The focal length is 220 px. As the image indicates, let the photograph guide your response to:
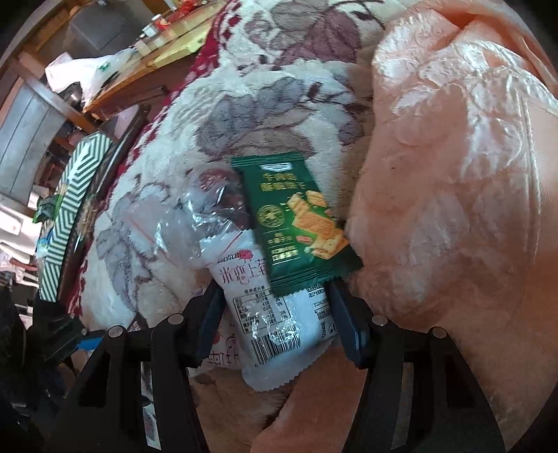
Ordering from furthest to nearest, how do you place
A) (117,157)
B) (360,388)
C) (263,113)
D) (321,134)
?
(117,157)
(263,113)
(321,134)
(360,388)

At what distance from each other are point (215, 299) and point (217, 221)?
0.042 metres

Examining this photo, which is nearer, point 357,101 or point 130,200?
point 357,101

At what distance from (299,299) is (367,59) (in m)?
0.261

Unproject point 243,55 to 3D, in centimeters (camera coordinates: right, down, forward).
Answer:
(-5.0, -25.9, 24.4)

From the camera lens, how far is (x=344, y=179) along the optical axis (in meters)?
0.141

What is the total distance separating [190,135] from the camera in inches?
7.73

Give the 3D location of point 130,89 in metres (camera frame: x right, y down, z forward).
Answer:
(-0.569, -0.541, 0.562)

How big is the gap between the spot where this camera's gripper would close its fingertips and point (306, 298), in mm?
31

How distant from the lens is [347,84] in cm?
17.7

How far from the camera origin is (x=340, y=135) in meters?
0.154

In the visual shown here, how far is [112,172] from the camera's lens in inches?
10.42

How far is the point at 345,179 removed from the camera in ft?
0.462

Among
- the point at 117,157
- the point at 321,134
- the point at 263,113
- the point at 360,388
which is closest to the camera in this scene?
the point at 360,388

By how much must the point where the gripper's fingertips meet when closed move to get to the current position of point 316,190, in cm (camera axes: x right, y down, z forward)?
(2.4, -6.0, 0.3)

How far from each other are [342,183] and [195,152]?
13.6cm

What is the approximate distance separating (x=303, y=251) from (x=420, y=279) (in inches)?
2.36

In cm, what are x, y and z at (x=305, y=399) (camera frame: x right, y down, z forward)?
(1.7, 10.3, 9.8)

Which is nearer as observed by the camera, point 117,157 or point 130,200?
point 130,200

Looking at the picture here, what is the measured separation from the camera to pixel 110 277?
0.162 metres

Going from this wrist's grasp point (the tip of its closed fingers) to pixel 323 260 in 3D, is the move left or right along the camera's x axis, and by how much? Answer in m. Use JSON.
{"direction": "right", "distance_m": 0.023}

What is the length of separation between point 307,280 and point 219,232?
0.169ft

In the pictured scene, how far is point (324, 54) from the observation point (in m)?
0.197

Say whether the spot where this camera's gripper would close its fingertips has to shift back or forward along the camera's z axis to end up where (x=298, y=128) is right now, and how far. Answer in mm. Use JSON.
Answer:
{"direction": "forward", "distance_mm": 38}

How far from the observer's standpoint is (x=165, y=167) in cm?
19.3

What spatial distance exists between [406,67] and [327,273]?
0.558 feet
